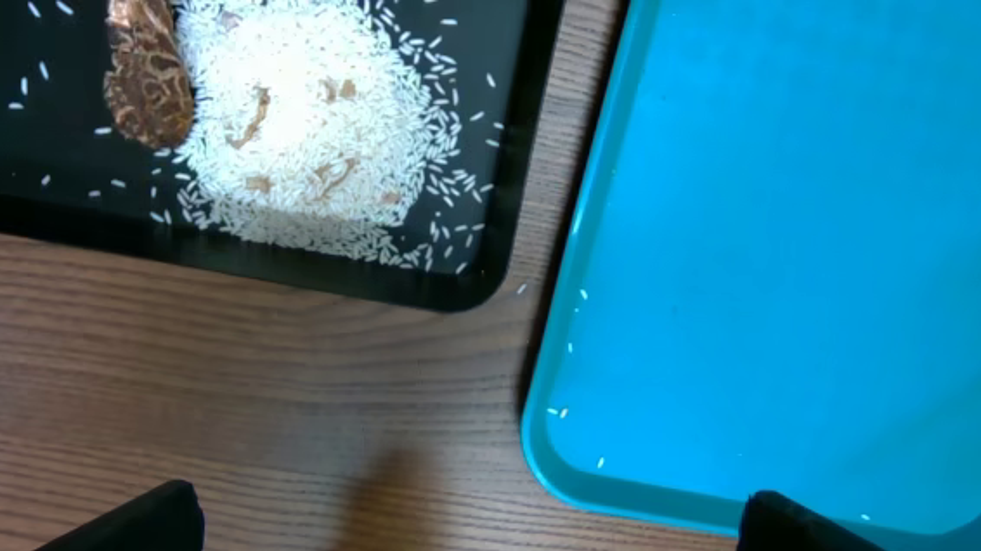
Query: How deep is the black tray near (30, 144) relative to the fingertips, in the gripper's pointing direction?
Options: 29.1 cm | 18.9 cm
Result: 18.9 cm
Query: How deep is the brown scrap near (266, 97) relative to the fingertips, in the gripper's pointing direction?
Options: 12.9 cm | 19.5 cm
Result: 19.5 cm
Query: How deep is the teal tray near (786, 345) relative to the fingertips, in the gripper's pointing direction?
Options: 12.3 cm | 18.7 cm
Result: 18.7 cm
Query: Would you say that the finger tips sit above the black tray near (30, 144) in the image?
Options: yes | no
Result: no
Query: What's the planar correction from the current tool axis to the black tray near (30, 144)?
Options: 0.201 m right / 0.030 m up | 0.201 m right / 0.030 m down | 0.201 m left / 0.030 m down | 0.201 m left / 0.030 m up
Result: 0.201 m left / 0.030 m up
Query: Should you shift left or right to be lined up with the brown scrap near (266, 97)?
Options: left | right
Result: left
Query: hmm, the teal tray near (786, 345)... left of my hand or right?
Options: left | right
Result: right
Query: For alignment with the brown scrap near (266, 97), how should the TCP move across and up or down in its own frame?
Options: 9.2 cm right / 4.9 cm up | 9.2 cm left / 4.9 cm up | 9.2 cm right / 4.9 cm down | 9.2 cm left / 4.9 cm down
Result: 9.2 cm left / 4.9 cm up
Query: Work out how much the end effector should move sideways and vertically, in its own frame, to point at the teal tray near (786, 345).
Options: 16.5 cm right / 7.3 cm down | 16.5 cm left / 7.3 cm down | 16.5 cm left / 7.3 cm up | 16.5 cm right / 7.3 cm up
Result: 16.5 cm right / 7.3 cm down
